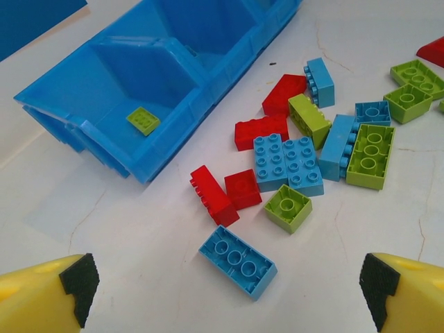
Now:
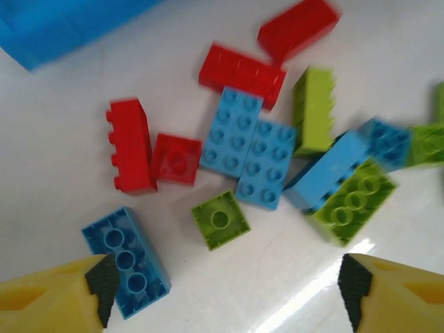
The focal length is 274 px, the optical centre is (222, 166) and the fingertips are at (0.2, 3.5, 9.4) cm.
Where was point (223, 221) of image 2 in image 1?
[289, 204]
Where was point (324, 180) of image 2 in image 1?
[337, 146]
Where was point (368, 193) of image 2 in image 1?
[377, 141]
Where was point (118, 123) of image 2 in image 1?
[199, 180]
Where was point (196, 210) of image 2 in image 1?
[268, 205]
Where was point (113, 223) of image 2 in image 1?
[218, 238]
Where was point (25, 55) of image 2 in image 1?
[141, 174]
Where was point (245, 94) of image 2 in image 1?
[267, 135]
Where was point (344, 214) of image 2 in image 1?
[370, 161]
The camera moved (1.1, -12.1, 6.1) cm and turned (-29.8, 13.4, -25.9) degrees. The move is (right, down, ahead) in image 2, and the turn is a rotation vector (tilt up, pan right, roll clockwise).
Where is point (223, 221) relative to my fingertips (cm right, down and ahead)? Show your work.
Match in image 1: (289, 204)
Lens distortion: small
Without the rotation = (289, 204) rotated by (29.8, -13.4, 25.9) degrees = (235, 73)
Disparity in y = 73 - 221 = -148 px
Pixels from centre = 73 - 166 = -93 px
Depth = (focal length · move down - pixels from centre · move ahead) / disparity = (274 · (-12.1) - (-93) · 6.1) / (-148) = (-3315.4 - (-567.3)) / (-148) = -2748.1 / (-148) = 18.6 cm
Right of the camera = (x - centre x) · depth / focal length = (223 - 222) · 18.6 / 274 = 0.1 cm
Down from the camera = (y - centre y) · depth / focal length = (221 - 166) · 18.6 / 274 = 3.7 cm
Offset = (right, down, depth) - fingertips = (0.1, 3.7, 18.6) - (0.2, 3.5, 9.4) = (-0.1, 0.2, 9.2) cm
Would closing now pinch that exact spot? no
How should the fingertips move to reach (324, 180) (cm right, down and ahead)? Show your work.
Match in image 1: (337, 146)
Lens distortion: small
Without the rotation = (337, 146) rotated by (29.8, -13.4, 25.9) degrees = (309, 41)
Disparity in y = 41 - 180 = -139 px
Pixels from centre = 41 - 166 = -125 px
Depth = (focal length · move down - pixels from centre · move ahead) / disparity = (274 · (-12.1) - (-125) · 6.1) / (-139) = (-3315.4 - (-762.5)) / (-139) = -2552.9 / (-139) = 18.4 cm
Right of the camera = (x - centre x) · depth / focal length = (324 - 222) · 18.4 / 274 = 6.8 cm
Down from the camera = (y - centre y) · depth / focal length = (180 - 166) · 18.4 / 274 = 0.9 cm
Offset = (right, down, depth) - fingertips = (6.8, 0.9, 18.4) - (0.2, 3.5, 9.4) = (6.6, -2.6, 9.0) cm
Would closing now pinch that exact spot? no
